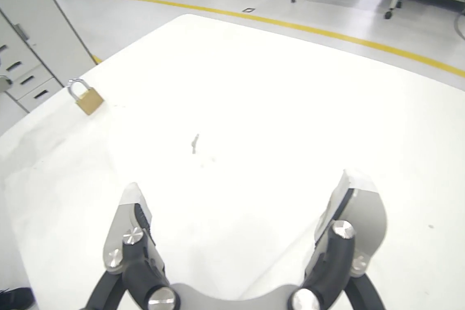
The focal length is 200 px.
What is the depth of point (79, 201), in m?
0.269
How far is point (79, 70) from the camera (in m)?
1.820
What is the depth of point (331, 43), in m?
1.551
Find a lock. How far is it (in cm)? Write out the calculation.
Pixel: (90, 99)
Endpoints: (75, 101), (90, 86)
Size in the image = √((90 - 75)² + (101 - 86)²) = 21 px
Real size ≈ 4.0 cm
Distance = focal length · real size / size in the image = 200 · 4.0 / 21 = 38.1 cm
